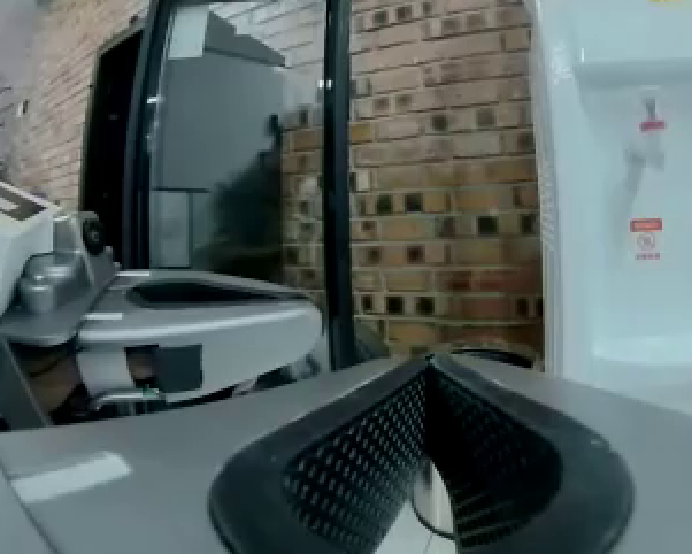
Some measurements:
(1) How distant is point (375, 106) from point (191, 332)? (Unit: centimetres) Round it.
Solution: roughly 77 centimetres
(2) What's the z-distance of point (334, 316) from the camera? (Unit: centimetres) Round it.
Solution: roughly 56 centimetres
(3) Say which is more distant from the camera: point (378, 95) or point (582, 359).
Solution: point (378, 95)
